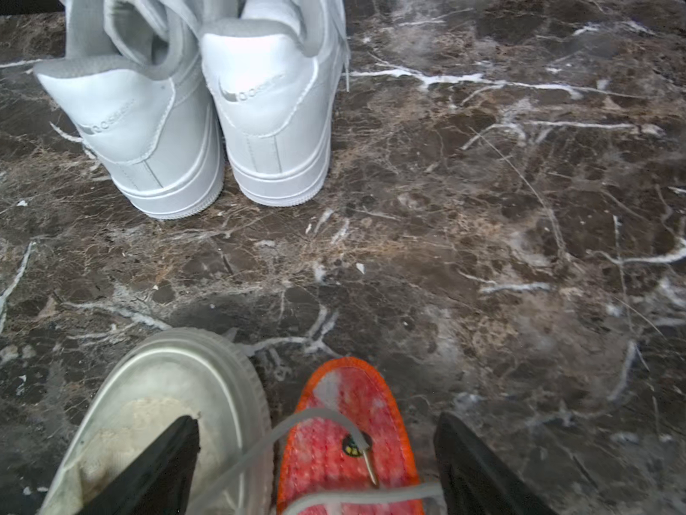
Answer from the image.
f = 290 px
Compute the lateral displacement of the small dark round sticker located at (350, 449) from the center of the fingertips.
0.8 inches to the right.

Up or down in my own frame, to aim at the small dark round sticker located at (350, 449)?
Down.

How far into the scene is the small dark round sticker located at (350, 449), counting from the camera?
Approximately 6.5 inches.

